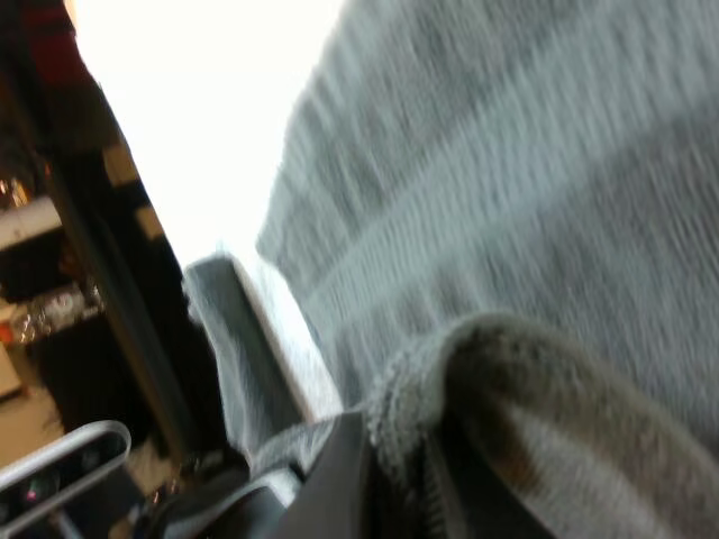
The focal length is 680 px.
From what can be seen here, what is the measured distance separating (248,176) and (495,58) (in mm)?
228

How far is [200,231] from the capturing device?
533 mm

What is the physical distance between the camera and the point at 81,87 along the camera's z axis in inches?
49.09

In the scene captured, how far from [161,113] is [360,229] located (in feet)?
0.953

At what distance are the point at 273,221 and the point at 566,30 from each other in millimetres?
232

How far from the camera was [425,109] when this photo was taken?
18.9 centimetres

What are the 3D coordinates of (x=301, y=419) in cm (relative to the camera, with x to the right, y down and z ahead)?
(-4.4, 9.4, 46.0)

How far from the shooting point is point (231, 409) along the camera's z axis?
47.8 cm

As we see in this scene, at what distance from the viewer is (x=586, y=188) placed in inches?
5.73

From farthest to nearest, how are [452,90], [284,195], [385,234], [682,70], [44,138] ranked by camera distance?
[44,138] → [284,195] → [385,234] → [452,90] → [682,70]

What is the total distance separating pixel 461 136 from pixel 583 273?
0.163 ft

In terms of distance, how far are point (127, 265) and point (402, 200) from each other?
1.053 meters

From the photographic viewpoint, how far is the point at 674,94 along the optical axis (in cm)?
11.6

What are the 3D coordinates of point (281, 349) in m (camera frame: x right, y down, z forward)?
(-0.056, 0.045, 0.444)

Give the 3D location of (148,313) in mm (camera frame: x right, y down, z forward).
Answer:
(-375, 58, 1178)

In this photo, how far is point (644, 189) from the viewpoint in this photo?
0.431 ft

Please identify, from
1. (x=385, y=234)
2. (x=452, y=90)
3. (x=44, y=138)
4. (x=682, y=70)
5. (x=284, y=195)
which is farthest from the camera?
(x=44, y=138)

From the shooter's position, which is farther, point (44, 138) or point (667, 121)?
point (44, 138)

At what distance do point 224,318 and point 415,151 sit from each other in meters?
0.293

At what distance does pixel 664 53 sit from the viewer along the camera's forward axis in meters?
0.114

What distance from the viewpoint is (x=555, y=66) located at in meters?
0.139

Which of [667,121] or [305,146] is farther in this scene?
[305,146]
